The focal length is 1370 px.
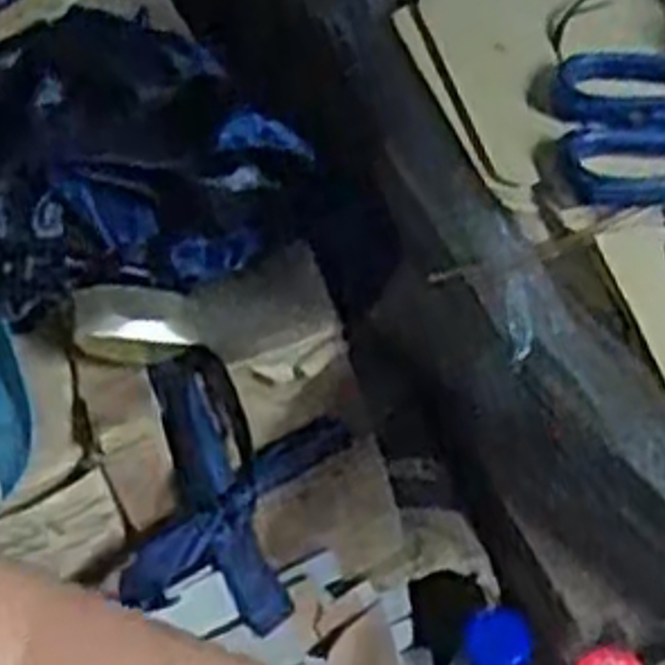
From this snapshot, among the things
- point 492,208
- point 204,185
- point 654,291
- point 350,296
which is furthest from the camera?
point 350,296

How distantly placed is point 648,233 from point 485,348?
0.592 ft

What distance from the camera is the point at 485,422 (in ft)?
2.114

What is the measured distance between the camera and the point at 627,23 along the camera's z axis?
538 mm

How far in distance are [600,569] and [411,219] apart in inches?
7.34

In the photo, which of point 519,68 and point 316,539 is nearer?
point 519,68

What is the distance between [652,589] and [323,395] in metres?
0.181

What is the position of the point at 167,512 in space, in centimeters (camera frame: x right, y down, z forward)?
(-6.6, 7.2, 56.8)

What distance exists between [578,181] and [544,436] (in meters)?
0.187

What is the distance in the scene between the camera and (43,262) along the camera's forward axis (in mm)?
571

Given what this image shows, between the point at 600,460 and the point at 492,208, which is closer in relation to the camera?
the point at 492,208

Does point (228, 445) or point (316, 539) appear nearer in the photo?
point (228, 445)

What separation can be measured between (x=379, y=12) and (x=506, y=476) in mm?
223

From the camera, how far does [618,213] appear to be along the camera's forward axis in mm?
466

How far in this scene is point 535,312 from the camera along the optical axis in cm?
46.8

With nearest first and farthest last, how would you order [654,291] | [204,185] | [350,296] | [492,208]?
[654,291], [492,208], [204,185], [350,296]

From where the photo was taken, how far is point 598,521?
0.631 m

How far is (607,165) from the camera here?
1.565 feet

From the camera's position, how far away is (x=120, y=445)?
0.542 metres

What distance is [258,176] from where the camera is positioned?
0.567m

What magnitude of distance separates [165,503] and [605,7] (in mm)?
267

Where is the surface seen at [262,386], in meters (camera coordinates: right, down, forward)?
(-0.028, 0.021, 0.559)

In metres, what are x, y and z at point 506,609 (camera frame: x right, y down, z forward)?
(0.083, 0.132, 0.660)
